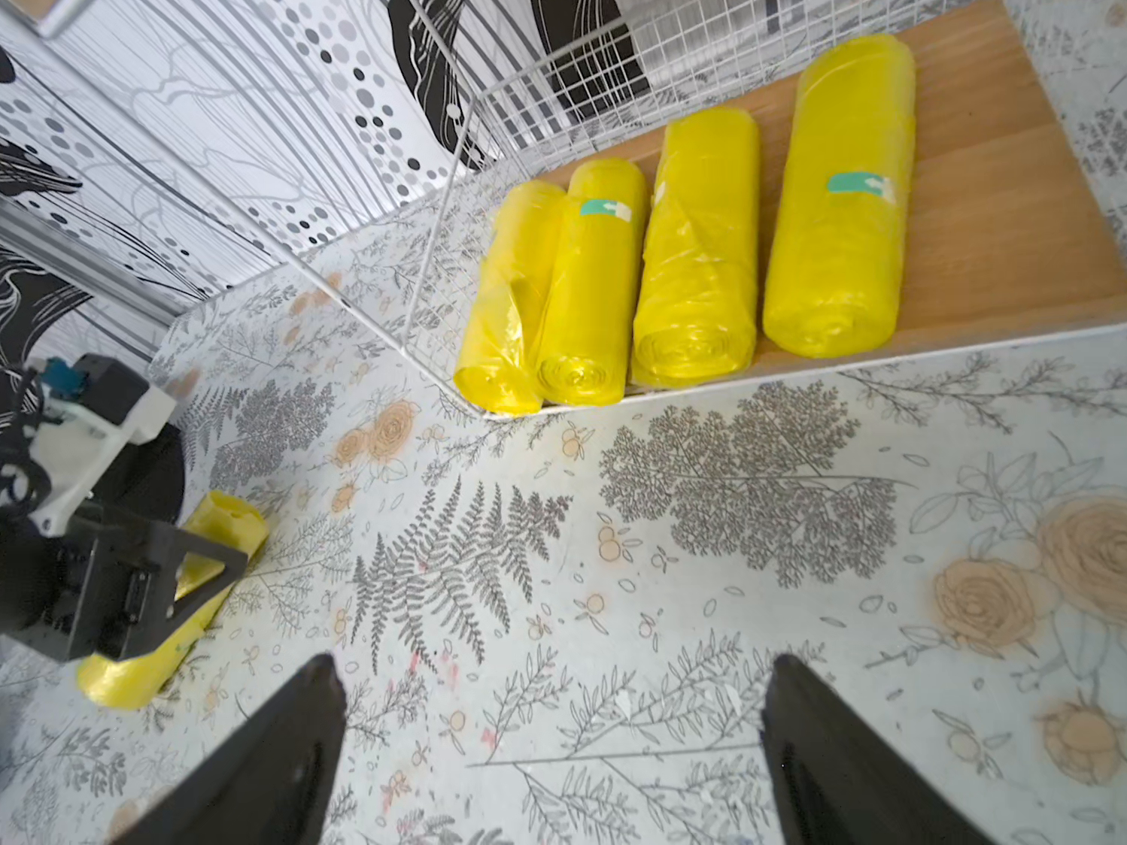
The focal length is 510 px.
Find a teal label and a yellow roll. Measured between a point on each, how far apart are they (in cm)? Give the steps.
Teal label: pixel (853, 182), depth ≈ 20.3 cm
Yellow roll: pixel (838, 254), depth ≈ 19.6 cm
Offset across the image ≈ 3.1 cm
Depth offset = 20.3 − 19.6 = 0.7 cm
Distance = √(offset across the image² + depth offset²) = √(3.1² + 0.7²) = 3.2 cm
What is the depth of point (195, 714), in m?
0.339
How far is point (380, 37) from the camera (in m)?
0.419
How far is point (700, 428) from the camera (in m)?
0.254
